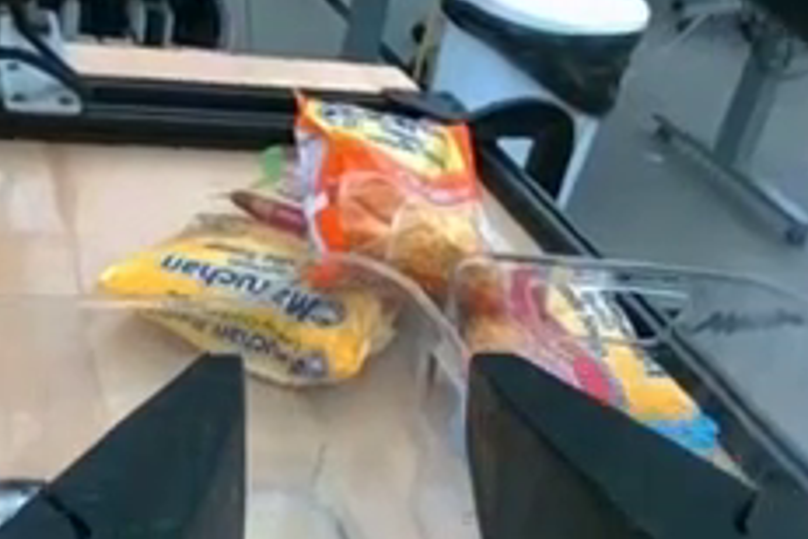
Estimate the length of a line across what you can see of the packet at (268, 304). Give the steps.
Actual span ≈ 11.5 cm
Edges: (165, 242), (366, 363)
Apparent span = √((366 - 165)² + (363 - 242)²) = 235 px
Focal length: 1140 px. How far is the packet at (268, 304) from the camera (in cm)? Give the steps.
Distance from the camera = focal length · actual span / apparent span = 1140 · 11.5 / 235 = 55.8 cm
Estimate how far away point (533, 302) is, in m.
0.571
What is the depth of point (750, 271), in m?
2.633
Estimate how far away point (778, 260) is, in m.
2.693
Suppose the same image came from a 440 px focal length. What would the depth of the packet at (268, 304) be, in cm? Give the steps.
Distance from the camera = focal length · actual span / apparent span = 440 · 11.5 / 235 = 21.5 cm
